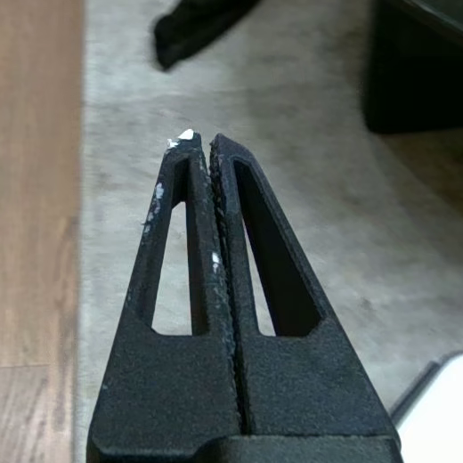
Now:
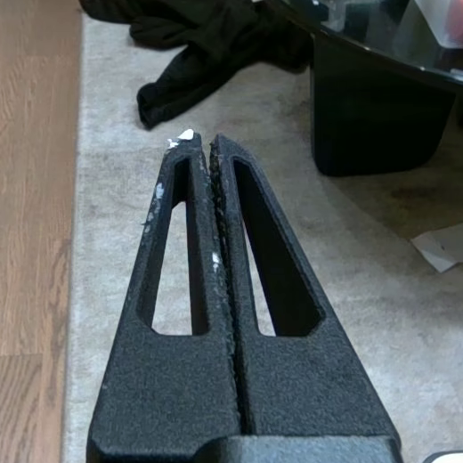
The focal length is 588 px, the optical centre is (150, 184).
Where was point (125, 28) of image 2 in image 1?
out of view
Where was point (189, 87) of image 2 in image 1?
[213, 15]
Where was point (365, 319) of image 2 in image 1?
[419, 325]
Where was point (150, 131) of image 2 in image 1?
[167, 73]
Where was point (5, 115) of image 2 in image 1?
out of view
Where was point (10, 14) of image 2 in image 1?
out of view
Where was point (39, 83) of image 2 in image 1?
[37, 8]
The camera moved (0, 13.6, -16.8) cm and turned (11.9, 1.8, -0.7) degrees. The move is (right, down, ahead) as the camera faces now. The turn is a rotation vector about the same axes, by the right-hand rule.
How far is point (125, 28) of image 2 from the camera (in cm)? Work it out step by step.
In image 1: out of view, so can't triangulate
Depth by eye ≈ 163.0 cm
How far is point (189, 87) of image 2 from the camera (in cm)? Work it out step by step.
In image 1: (213, 15)
Lens distortion: small
Without the rotation = (213, 15) rotated by (-11.9, -1.8, 0.7) degrees = (194, 142)
Shift in y = 142 − 87 = 55 px
Pixels from centre = 142 − 184 = -42 px
Depth = (focal length × move down − pixels from centre × move ahead) / shift = (588 × 13.6 − (-42) × (-16.8)) / 55 = (7996.8 − 705.6) / 55 = 7291.2 / 55 = 132.6 cm
